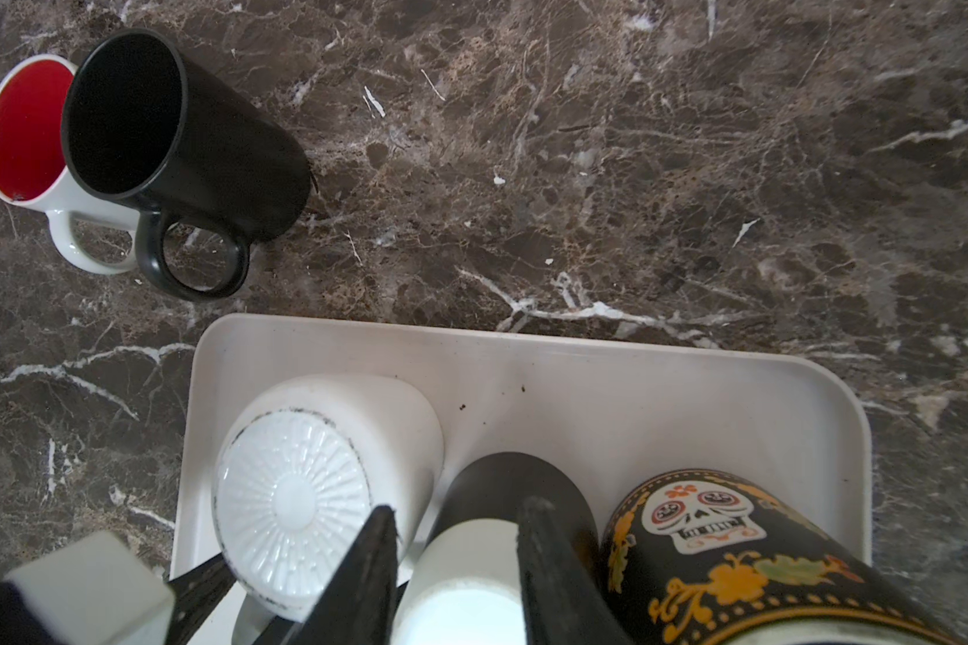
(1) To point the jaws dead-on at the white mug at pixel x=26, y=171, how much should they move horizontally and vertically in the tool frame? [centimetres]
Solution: Move the gripper 27.5 cm left and 4.5 cm up.
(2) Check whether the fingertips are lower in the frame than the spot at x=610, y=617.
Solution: No.
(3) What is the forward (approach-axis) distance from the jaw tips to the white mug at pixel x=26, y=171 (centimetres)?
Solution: About 20.0 cm.
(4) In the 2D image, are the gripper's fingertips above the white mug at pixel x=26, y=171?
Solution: No.
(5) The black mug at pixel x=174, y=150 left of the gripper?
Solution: yes
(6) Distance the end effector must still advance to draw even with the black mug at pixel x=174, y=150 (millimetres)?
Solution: Roughly 136 mm.
